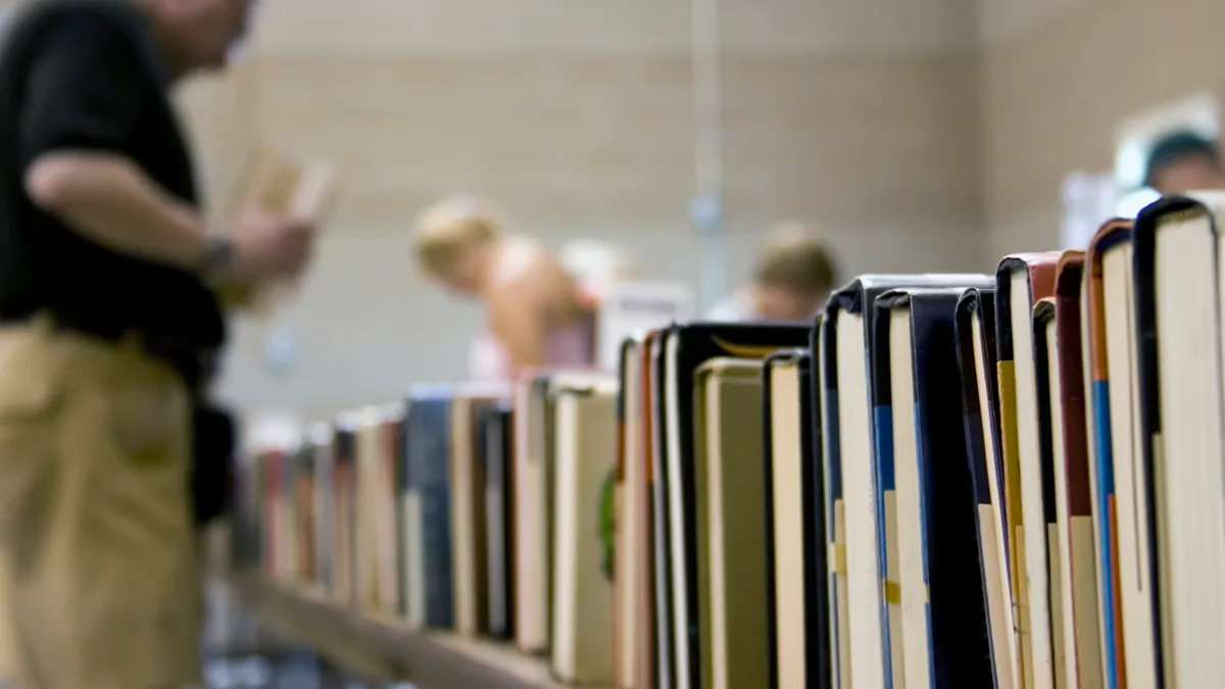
Prompt: How long is the cream book cover seen at [582, 531] from one end to the other? Answer in cm. Use a full sentence.
Response: The longest visible dimension of the cream book cover seen at [582, 531] is 23.0 centimeters.

Prompt: Find the depth of the black book cover seen at [943, 494]. Answer in cm. Use a full sentence.
Response: In camera coordinates, the black book cover seen at [943, 494] has a depth of 116.4 centimeters.

Prompt: Please compute the straight-line distance between the black book cover seen at [943, 494] and the cream book cover seen at [582, 531]. Answer in cm. Use a full sentence.
Response: The direct distance between the black book cover seen at [943, 494] and the cream book cover seen at [582, 531] works out to 50.0 centimeters.

Prompt: what is distance of the brown leather book cover seen at [1078, 469] to the camera
Answer in cm. Use a full sentence.
Response: Along the camera's viewing axis, the brown leather book cover seen at [1078, 469] is 108.4 centimeters out.

